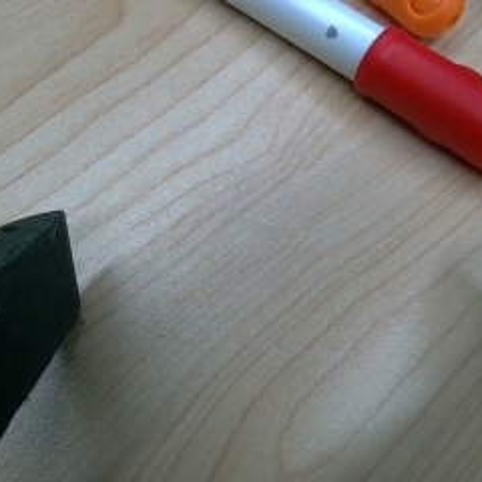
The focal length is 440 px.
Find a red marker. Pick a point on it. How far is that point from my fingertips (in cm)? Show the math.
Where the fingertips would meet: pixel (294, 248), depth ≈ 11.2 cm
Red marker: pixel (452, 111), depth ≈ 9.8 cm
Ahead = object depth − fingertip depth = 9.8 − 11.2 = -1.4 cm
Right of the fingertips ≈ 3.5 cm
Down from the fingertips ≈ -3.1 cm
Distance = √(ahead² + right² + down²) = √((-1.4)² + 3.5² + (-3.1)²) = 4.9 cm
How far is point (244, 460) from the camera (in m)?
0.084
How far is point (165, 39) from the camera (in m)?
0.125
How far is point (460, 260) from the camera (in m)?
0.099
